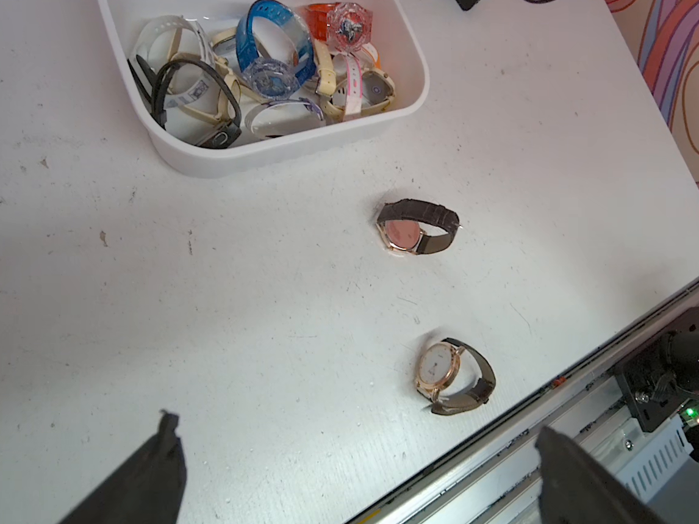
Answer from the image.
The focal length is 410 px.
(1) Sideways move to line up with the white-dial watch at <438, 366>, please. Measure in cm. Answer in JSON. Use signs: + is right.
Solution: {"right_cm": 6.8}
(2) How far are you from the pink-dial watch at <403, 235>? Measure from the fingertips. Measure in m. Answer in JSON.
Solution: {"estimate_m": 0.279}
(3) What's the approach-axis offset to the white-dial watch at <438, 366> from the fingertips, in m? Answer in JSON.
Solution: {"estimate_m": 0.185}
